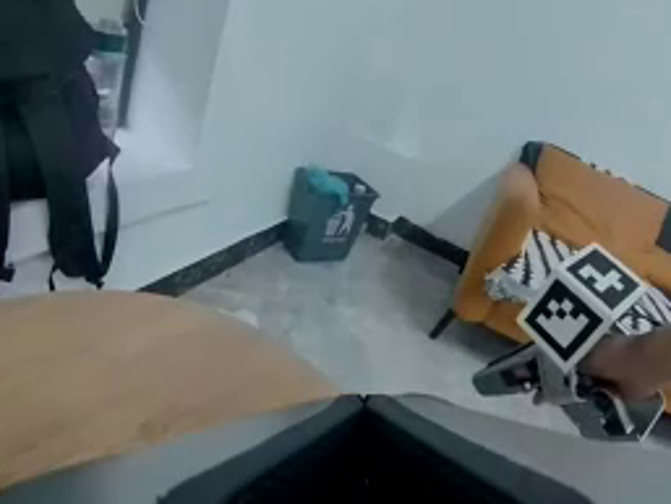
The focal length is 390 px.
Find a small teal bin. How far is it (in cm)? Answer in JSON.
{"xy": [322, 228], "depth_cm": 129.0}
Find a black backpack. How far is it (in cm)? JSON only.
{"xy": [14, 37], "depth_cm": 42.4}
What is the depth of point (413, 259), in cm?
163.3
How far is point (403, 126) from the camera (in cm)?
163.3
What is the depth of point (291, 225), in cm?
134.0
